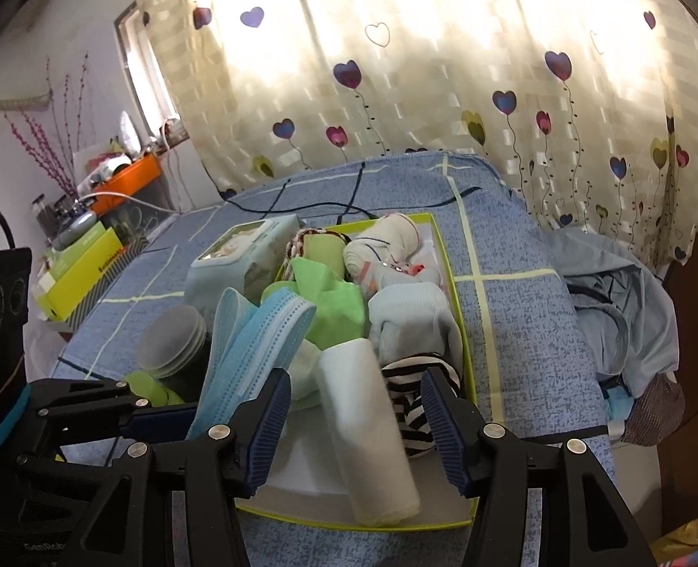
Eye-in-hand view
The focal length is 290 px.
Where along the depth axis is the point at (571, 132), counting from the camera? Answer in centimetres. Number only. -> 42
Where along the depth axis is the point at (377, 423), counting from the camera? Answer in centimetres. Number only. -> 12
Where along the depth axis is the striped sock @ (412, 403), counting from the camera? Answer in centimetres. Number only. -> 14
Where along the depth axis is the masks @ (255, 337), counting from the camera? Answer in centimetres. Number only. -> 12
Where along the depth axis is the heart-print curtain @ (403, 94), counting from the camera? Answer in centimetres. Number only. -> 46
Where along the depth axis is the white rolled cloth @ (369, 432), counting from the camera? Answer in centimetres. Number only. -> 12
